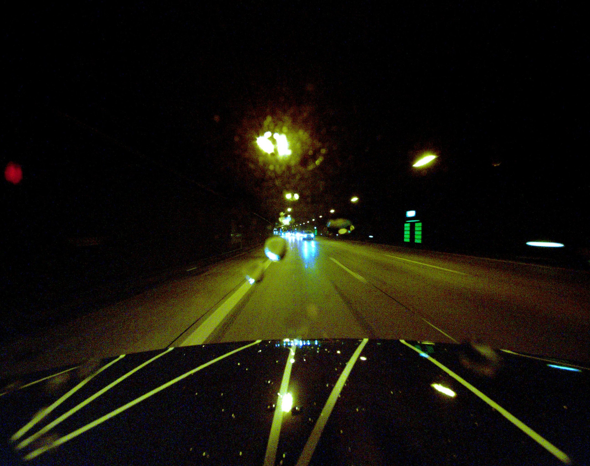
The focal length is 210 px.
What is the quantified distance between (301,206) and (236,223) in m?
10.4

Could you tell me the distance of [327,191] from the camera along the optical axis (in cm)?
1697

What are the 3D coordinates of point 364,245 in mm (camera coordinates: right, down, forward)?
(7986, 1182, 24138)

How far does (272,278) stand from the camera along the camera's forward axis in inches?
303

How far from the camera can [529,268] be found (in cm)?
855

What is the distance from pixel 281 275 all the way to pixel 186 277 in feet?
12.1

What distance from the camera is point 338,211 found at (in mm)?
32105

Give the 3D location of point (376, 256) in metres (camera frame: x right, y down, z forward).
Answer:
(5.35, 1.39, 13.73)

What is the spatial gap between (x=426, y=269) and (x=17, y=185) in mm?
12143

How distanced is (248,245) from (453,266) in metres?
18.9

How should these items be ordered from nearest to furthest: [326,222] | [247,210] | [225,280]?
[225,280]
[247,210]
[326,222]

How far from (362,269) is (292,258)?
17.4 ft

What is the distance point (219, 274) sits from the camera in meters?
8.95

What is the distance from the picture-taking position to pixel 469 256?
1174cm

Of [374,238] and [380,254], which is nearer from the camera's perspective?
[380,254]

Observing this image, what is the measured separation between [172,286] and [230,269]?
3102 millimetres

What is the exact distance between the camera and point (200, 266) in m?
10.5

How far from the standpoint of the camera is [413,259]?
11881 millimetres

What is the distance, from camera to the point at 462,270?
27.8 ft

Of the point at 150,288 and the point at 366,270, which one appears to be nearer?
the point at 150,288

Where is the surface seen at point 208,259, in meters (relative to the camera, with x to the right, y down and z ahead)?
(-5.27, 1.43, 12.47)

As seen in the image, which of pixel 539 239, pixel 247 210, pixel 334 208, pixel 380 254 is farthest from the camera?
pixel 334 208

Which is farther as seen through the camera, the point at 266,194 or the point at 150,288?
the point at 266,194
